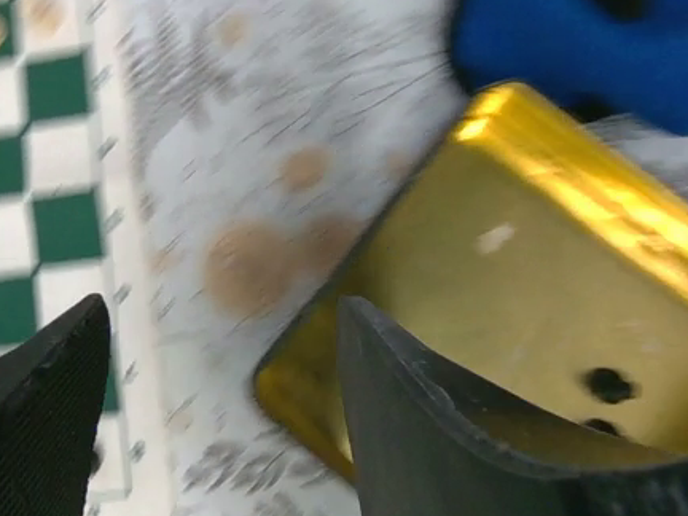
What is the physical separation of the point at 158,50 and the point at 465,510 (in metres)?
0.312

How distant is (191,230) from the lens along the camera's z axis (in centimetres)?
32.9

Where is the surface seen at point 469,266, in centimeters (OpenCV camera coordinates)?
(5.6, 0.4, 33.1)

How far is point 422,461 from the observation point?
0.090m

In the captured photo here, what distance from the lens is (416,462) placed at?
93 mm

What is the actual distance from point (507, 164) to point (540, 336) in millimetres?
80

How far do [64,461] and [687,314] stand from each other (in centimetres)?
30.1

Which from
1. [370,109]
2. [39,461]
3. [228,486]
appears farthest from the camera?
[370,109]

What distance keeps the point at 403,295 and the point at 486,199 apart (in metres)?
0.059

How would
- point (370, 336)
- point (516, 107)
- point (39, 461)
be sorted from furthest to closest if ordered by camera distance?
point (516, 107) → point (370, 336) → point (39, 461)

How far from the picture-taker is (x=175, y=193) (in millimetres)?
330

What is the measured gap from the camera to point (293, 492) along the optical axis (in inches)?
12.62

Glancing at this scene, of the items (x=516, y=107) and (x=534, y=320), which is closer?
(x=516, y=107)

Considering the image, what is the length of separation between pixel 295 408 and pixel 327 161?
0.118 meters

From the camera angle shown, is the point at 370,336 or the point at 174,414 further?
the point at 174,414

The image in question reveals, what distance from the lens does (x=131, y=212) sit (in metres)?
0.327

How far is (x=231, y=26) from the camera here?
0.340 metres

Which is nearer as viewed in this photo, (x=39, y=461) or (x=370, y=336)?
(x=39, y=461)

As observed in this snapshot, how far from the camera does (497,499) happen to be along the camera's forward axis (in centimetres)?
6.6

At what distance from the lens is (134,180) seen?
328mm

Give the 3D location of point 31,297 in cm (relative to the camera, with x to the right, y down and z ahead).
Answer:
(-15.3, 2.0, 32.0)

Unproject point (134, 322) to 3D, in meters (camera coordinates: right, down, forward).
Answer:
(-0.101, 0.031, 0.322)

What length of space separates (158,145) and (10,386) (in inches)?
10.21
